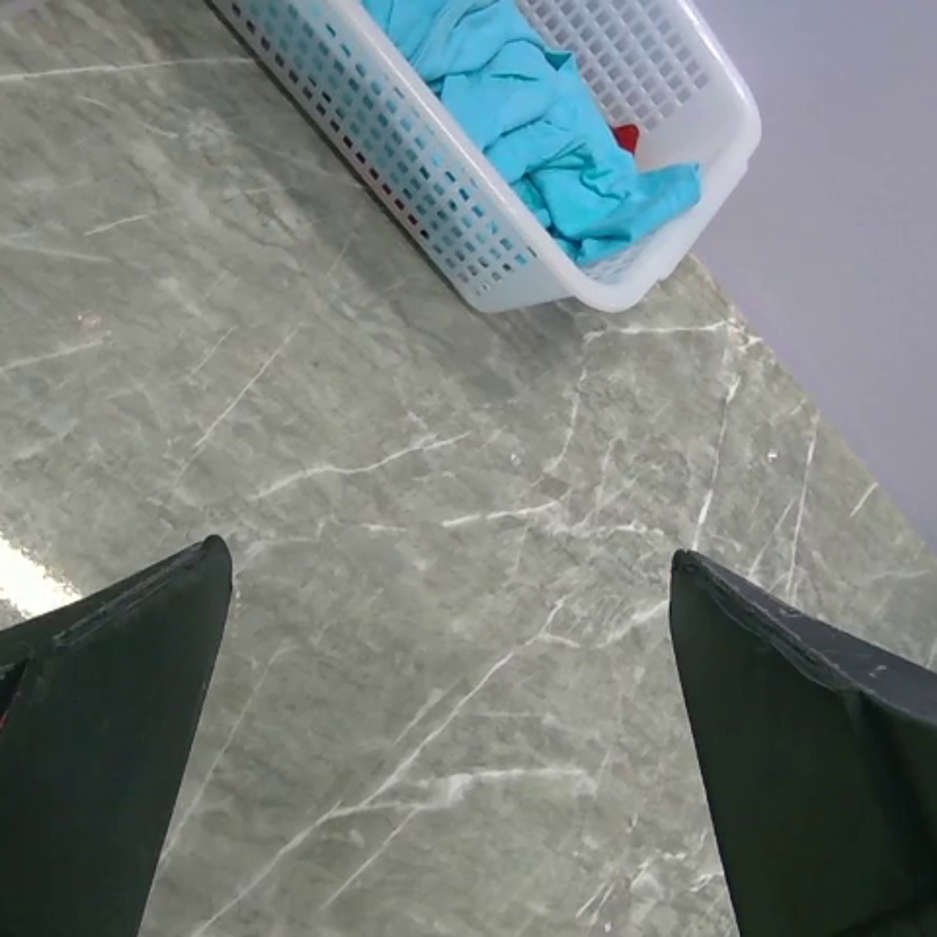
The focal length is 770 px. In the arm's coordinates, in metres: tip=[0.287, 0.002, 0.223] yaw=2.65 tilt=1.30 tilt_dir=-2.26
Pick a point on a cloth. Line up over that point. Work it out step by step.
Cloth: at (516, 92)
Spot straight below the gripper: (160, 657)
Error right in the image ≈ 0.128 m
Error up in the image ≈ 0.320 m
Image right, in the arm's axes = (cos(yaw), sin(yaw)) = (cos(2.65), sin(2.65)) = (-0.882, 0.472)
Image up, in the arm's axes = (-sin(yaw), cos(yaw)) = (-0.472, -0.882)
Move = error right · image right + error up · image up = 0.128 · (-0.882, 0.472) + 0.320 · (-0.472, -0.882) = (-0.264, -0.222) m
Goal = tip + move = (0.287, 0.002) + (-0.264, -0.222) = (0.023, -0.220) m
Length of the move = √((-0.264)² + (-0.222)²) = 0.345 m
Lined up before moving (within 0.02 m)? 0.345 ≥ 0.02, so no
